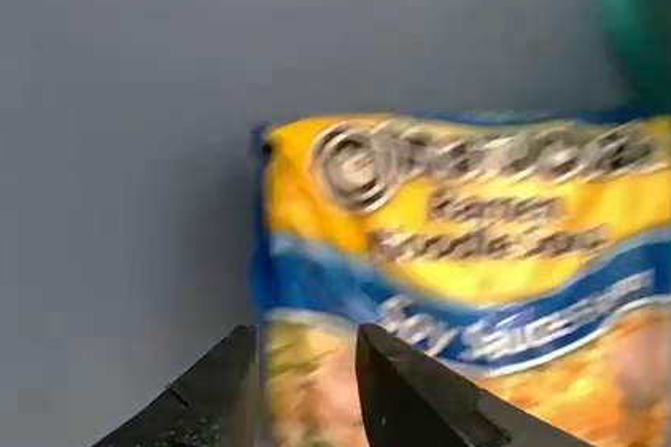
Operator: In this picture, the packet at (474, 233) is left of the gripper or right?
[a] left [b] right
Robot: [b] right
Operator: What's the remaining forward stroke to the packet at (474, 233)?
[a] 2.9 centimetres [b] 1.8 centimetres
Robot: [a] 2.9 centimetres
